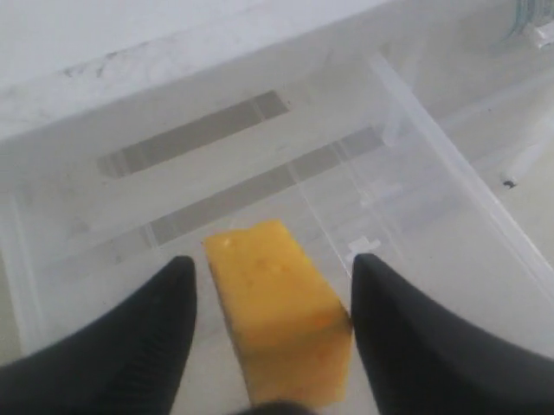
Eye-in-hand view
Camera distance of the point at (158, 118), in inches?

5.1 inches

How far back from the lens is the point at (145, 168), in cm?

17.4 centimeters

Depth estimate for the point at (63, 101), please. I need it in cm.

11.7 centimeters

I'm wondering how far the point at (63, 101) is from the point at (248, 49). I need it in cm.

5.4 centimeters

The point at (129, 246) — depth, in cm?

20.5 centimeters

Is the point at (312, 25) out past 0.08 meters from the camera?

Yes

